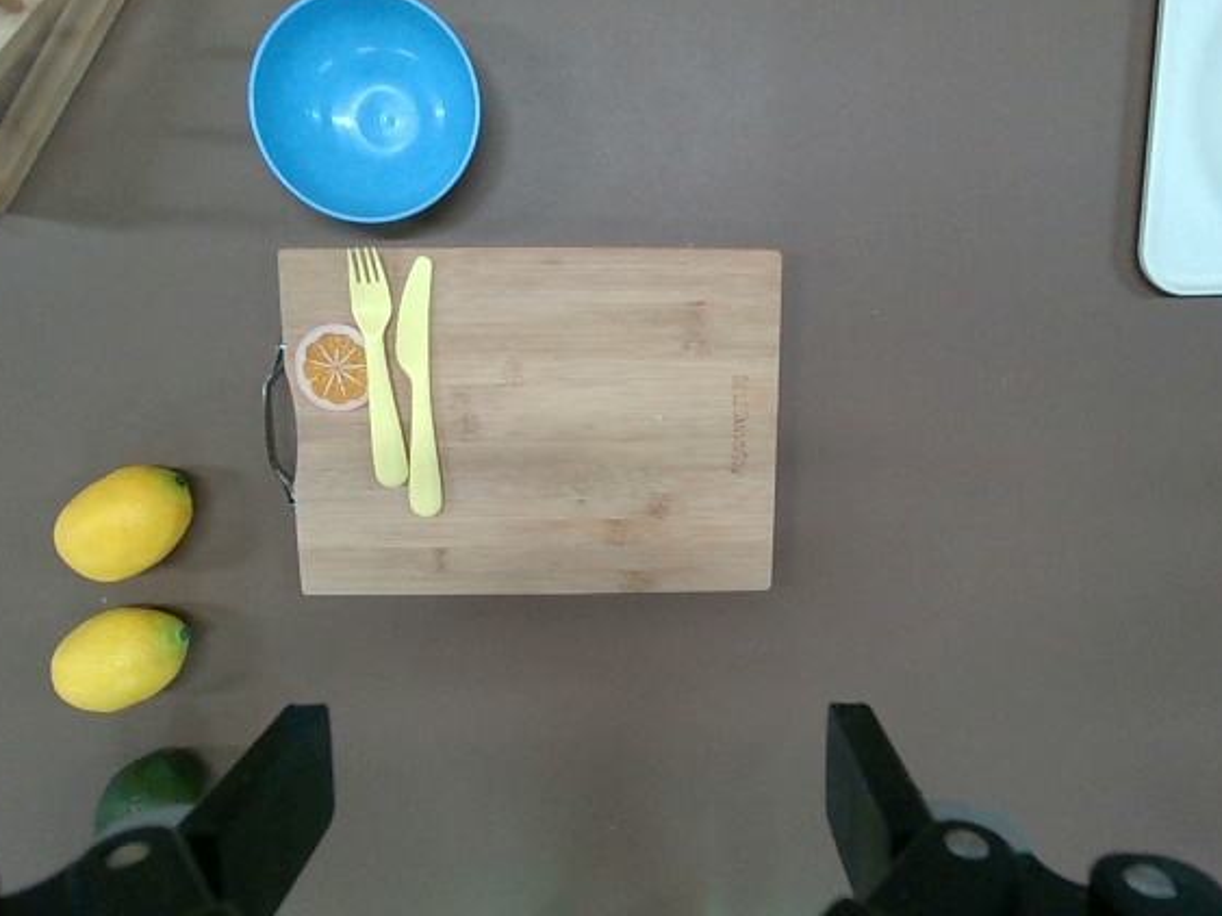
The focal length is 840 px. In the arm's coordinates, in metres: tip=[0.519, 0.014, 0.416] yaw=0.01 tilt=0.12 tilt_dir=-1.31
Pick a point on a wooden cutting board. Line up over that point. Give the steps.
Wooden cutting board: at (606, 378)
Spot straight below the gripper: (600, 374)
Gap right in the image: about 0.004 m
Gap up in the image: about -0.004 m
Image right, in the arm's axes = (cos(yaw), sin(yaw)) = (cos(0.01), sin(0.01)) = (1.000, 0.010)
Image up, in the arm's axes = (-sin(yaw), cos(yaw)) = (-0.010, 1.000)
Move = gap right * image right + gap up * image up = 0.004 * (1.000, 0.010) + (-0.004) * (-0.010, 1.000) = (0.004, -0.004) m
Target = tip + move = (0.519, 0.014) + (0.004, -0.004) = (0.523, 0.010) m
Distance to move = sqrt(0.004^2 + (-0.004)^2) = 0.006 m
Lined up to begin with (within 0.02 m)? 0.006 < 0.02, so yes
